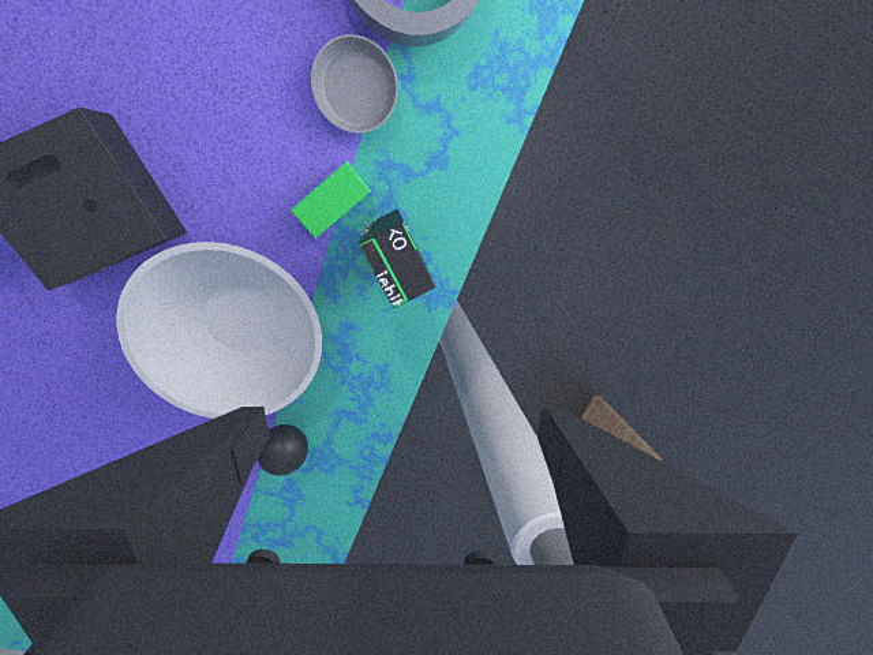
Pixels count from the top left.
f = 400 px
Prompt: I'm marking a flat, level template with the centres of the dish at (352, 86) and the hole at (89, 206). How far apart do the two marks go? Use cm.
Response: 18.6 centimeters.

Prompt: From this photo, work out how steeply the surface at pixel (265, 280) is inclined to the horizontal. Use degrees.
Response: 46°.

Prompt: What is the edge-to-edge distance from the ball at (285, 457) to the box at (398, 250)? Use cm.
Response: 15.7 centimeters.

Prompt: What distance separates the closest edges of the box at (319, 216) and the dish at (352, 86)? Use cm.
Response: 1.9 centimeters.

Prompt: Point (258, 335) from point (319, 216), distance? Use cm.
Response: 11.1 centimeters.

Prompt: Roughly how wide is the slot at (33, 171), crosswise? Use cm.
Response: 1.0 centimeters.

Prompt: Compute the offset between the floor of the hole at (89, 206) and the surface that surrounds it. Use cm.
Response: 0.4 centimeters.

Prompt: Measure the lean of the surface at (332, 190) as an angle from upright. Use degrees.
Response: 90°.

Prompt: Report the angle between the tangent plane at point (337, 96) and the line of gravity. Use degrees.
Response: 90°.

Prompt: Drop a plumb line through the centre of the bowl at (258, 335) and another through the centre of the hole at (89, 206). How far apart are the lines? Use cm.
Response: 11.3 centimeters.

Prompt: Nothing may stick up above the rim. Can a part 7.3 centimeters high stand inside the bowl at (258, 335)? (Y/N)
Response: N.

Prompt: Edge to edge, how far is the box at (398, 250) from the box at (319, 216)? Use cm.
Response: 1.6 centimeters.

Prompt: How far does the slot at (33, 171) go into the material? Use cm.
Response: 0.6 centimeters.

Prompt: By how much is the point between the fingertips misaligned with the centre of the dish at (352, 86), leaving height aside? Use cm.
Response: 12.7 centimeters.

